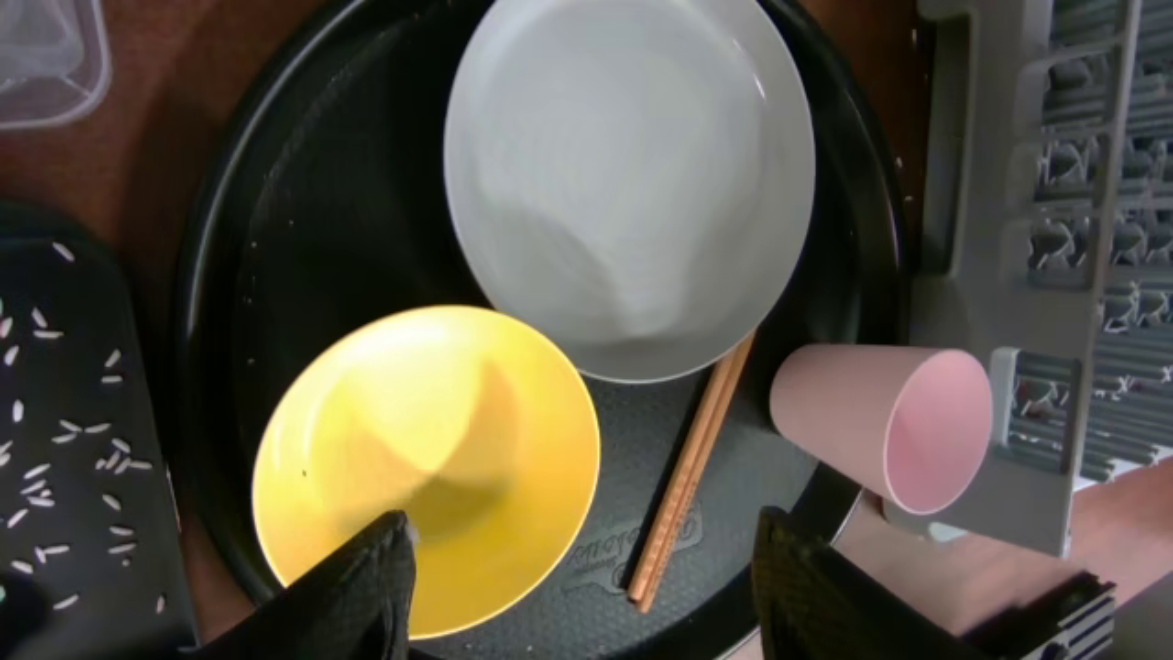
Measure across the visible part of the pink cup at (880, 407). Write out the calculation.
Actual size ≈ 6.7 cm
Edges: (877, 492), (883, 347)
Size in the image = sqrt((883 - 877)^2 + (492 - 347)^2) = 145 px
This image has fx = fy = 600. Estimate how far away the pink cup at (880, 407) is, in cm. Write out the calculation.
Distance = focal length * actual size / size in the image = 600 * 6.7 / 145 = 27.7 cm
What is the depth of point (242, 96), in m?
0.195
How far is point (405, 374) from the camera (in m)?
0.241
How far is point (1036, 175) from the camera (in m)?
0.319
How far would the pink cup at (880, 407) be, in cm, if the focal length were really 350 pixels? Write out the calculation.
Distance = focal length * actual size / size in the image = 350 * 6.7 / 145 = 16.2 cm
